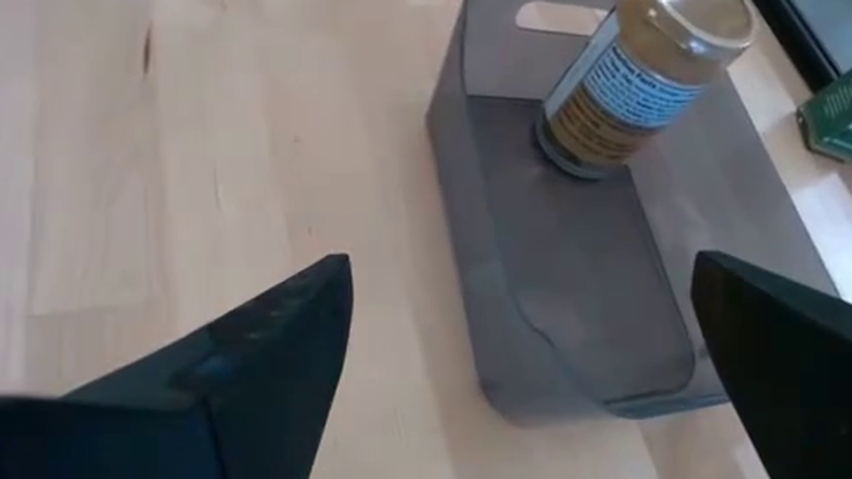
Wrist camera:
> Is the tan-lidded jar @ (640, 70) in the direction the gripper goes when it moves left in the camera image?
no
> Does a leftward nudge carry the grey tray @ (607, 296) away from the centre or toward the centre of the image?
toward the centre
